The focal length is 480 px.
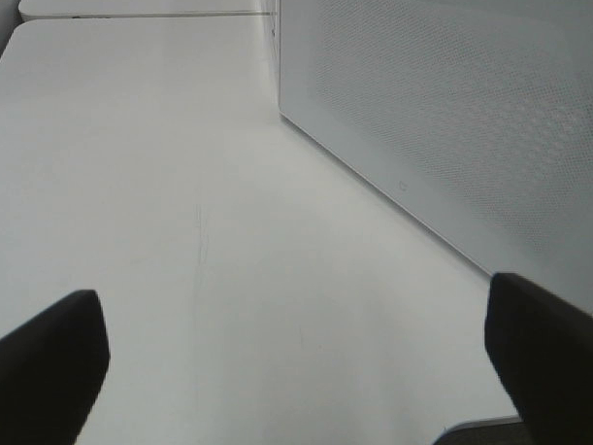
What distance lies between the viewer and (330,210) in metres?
0.454

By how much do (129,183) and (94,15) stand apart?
1.072 ft

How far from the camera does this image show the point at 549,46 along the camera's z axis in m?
0.265

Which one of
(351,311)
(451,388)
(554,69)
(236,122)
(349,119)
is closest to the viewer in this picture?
(554,69)

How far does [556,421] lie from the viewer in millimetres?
97

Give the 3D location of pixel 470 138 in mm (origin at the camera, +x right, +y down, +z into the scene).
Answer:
(125, -60, 342)

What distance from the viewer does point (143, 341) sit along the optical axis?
36.9cm

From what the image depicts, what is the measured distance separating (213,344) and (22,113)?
0.351 metres

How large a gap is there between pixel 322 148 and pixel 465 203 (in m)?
0.178

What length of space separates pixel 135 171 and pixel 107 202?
4.4 cm

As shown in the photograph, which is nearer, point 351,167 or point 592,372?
point 592,372

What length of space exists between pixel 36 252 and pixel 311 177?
0.835 ft

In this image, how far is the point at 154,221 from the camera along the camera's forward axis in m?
0.439

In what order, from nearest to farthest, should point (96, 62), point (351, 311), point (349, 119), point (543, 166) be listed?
point (543, 166), point (351, 311), point (349, 119), point (96, 62)

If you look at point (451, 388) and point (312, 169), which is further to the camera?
point (312, 169)

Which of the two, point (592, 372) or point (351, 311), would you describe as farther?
point (351, 311)

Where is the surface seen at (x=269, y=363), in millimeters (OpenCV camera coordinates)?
(-20, 104, 362)

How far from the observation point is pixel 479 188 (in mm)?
360

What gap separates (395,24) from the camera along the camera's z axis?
0.342 metres

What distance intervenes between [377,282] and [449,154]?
0.400 feet

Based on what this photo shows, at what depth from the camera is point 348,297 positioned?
0.398m

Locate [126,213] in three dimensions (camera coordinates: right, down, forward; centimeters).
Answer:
(-15.6, -0.9, 44.3)

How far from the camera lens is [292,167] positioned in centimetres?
48.6
